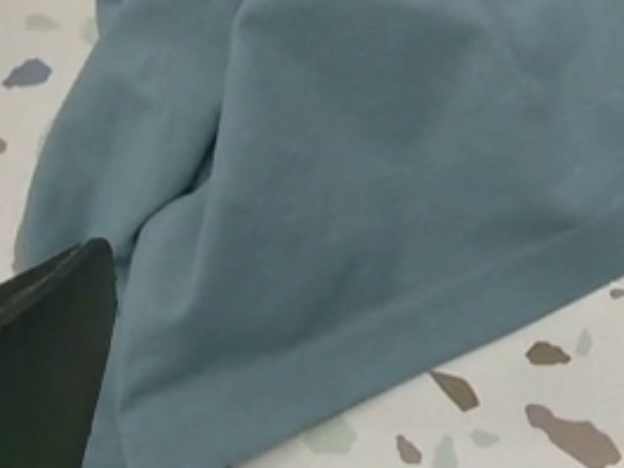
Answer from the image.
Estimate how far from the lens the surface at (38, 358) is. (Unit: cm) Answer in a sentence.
It's 12.1 cm away.
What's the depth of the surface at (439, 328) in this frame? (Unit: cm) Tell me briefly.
29.8 cm, roughly.
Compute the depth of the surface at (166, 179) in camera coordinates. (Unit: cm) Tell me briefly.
About 29.1 cm from the camera.
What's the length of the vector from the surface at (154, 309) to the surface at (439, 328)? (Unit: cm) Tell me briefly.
roughly 8.9 cm
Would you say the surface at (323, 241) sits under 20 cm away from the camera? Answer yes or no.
no
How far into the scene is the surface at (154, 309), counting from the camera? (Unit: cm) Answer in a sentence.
It's roughly 28.6 cm from the lens.
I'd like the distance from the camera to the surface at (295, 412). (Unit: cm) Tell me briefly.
Maybe 30.2 cm.
